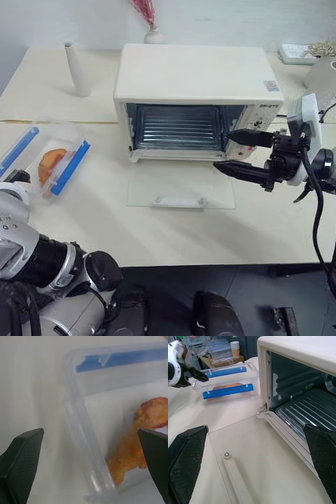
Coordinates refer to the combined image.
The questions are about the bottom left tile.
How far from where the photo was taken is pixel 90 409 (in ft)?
0.556

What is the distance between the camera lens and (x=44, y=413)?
157 mm

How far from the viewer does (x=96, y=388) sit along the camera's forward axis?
0.590ft

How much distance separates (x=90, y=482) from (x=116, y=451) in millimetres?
42

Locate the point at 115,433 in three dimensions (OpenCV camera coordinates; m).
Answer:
(0.037, 0.016, 0.167)

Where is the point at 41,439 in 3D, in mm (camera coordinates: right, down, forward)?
(-29, 14, 98)

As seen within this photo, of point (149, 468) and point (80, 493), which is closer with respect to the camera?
point (149, 468)

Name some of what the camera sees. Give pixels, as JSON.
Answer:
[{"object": "container", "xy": [86, 452]}]

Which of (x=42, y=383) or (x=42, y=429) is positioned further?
(x=42, y=383)

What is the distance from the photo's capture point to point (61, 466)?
5.53 inches

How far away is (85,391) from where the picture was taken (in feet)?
0.574

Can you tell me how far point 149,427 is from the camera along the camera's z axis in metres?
0.157

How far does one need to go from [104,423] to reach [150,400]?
67 millimetres

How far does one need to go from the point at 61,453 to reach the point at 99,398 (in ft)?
0.268

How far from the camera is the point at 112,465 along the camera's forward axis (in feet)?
0.463

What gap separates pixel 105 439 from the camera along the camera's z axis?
16.0cm

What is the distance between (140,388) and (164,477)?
0.500ft

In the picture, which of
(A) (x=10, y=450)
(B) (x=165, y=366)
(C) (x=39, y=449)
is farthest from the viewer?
(B) (x=165, y=366)
